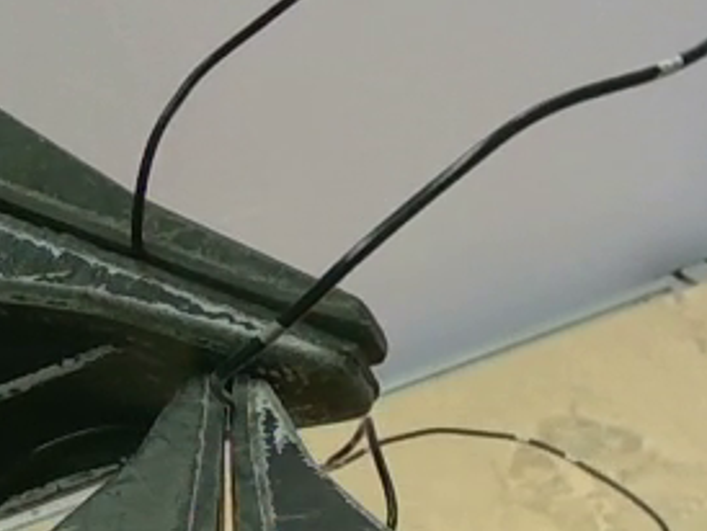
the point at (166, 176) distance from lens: 58.2 cm.
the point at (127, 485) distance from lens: 9.8 cm.
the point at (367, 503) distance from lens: 55.4 cm.
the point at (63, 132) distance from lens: 54.8 cm.
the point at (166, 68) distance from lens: 55.8 cm.
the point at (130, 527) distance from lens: 8.7 cm.
